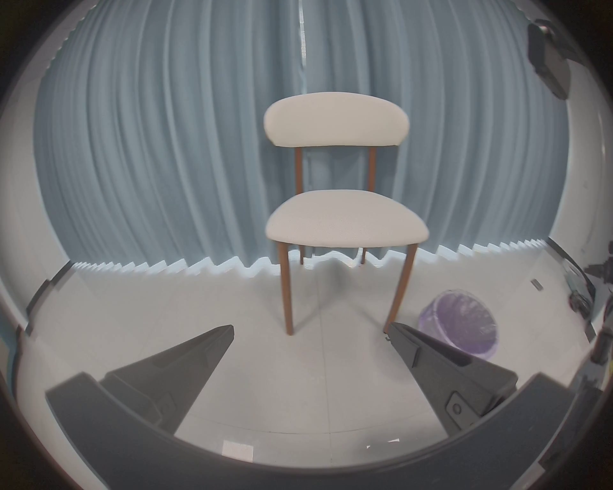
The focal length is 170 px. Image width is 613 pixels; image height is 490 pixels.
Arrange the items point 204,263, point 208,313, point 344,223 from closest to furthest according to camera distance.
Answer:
point 344,223, point 208,313, point 204,263

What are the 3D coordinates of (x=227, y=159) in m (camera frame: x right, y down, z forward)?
(-0.329, -0.358, 0.592)

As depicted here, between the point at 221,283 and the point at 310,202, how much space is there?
26.06 inches

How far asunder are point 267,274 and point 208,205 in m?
0.469

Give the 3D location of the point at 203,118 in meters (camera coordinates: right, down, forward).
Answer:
(-0.438, -0.538, 0.512)

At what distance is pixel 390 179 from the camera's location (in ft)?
2.171

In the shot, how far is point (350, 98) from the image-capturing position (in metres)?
0.450

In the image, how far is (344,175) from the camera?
2.342 ft

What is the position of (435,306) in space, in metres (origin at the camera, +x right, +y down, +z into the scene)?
(0.358, 0.169, 0.378)

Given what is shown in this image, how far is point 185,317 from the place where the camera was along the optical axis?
2.057ft

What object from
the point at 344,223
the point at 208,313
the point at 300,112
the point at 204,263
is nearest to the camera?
the point at 344,223

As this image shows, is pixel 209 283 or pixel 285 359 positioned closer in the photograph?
pixel 285 359

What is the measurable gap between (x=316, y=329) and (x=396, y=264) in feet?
1.965

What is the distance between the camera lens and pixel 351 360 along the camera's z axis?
49.0 cm

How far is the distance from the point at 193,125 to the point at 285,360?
3.271 feet

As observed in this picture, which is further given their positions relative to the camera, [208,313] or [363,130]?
[208,313]

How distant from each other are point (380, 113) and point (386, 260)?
756 mm

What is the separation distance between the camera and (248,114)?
0.497 m

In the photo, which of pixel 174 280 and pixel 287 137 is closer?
pixel 287 137

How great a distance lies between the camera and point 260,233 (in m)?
0.803

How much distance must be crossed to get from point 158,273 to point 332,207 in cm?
119.6

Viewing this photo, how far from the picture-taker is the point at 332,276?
847 mm

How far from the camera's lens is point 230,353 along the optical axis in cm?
51.1
